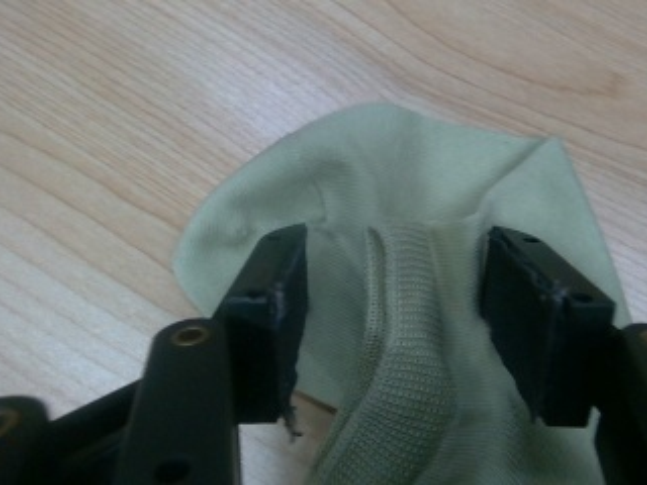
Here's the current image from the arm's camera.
Input: How far into the scene is the point at <629, 89>, counting from the camera?
Options: 5.5 centimetres | 55.1 centimetres | 25.6 centimetres | 11.9 centimetres
Output: 11.9 centimetres
Input: How far is the point at <595, 65> from me, looking through this camera?
Options: 8.6 centimetres | 23.9 centimetres | 12.1 centimetres | 17.0 centimetres
Output: 12.1 centimetres
Input: If you stretched a string from the point at <557, 148> straight to the point at <211, 197>, how long would it be?
Options: 8.9 centimetres | 4.3 centimetres
Output: 8.9 centimetres
Input: If I'm looking through this camera, how far away is the point at <211, 197>?
Options: 21.5 centimetres | 10.4 centimetres
Output: 10.4 centimetres
Input: what is distance between the point at <643, 178> and the point at <168, 306>
Options: 46.7 centimetres | 24.7 centimetres | 6.9 centimetres | 13.0 centimetres
Output: 13.0 centimetres
Input: Straight-line distance, the point at <11, 203> to the point at <629, 89>?
Options: 2.1 centimetres | 8.5 centimetres | 17.3 centimetres | 4.2 centimetres
Output: 17.3 centimetres
Input: please estimate depth for the point at <643, 178>
Options: 21.4 centimetres | 6.0 centimetres | 11.3 centimetres
Output: 11.3 centimetres
